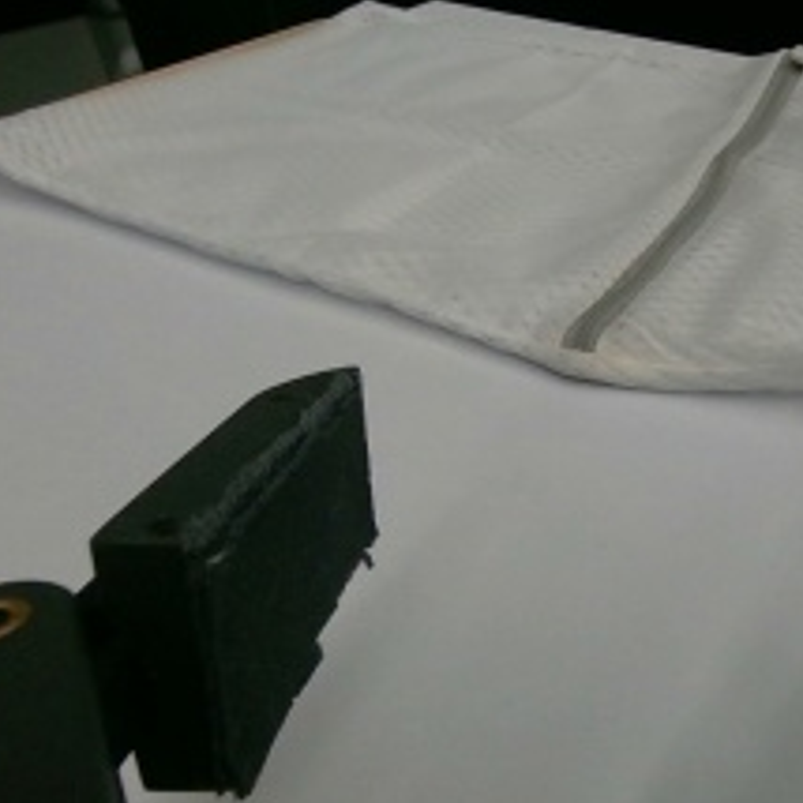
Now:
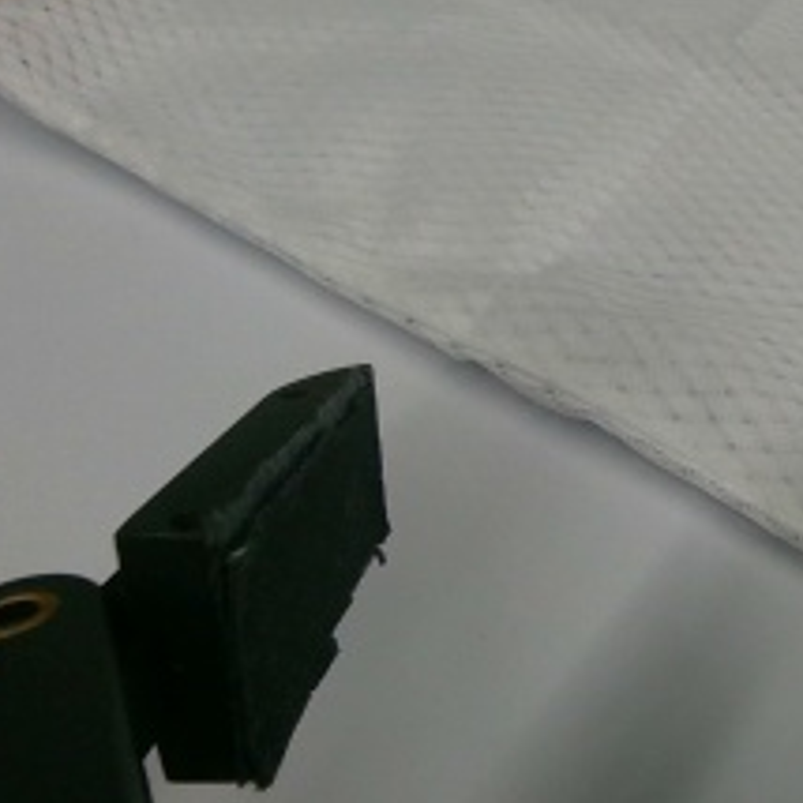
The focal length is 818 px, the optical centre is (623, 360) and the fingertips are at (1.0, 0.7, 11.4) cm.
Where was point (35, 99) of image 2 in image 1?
[11, 166]
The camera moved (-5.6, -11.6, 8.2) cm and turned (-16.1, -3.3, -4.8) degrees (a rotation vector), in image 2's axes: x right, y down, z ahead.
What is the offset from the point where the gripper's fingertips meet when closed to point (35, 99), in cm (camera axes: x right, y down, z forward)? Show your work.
Match in image 1: (11, 166)
Lens distortion: small
With the camera's turn undone = (11, 166) rotated by (16.1, 3.3, 4.8) degrees = (42, -142)
Shift in y = -142 - 99 = -241 px
Pixels from centre = -142 - 360 = -502 px
Depth = (focal length × move down - pixels from centre × move ahead) / shift = (818 × (-11.6) - (-502) × 8.2) / (-241) = (-9488.8 - (-4116.4)) / (-241) = -5372.4 / (-241) = 22.3 cm
Right of the camera ≈ -16.2 cm
Down from the camera ≈ -7.2 cm
From the fingertips = (right, down, depth) - fingertips = (-16.2, -7.2, 22.3) - (1.0, 0.7, 11.4) = (-17.2, -7.9, 10.9) cm
Between the fingers? no
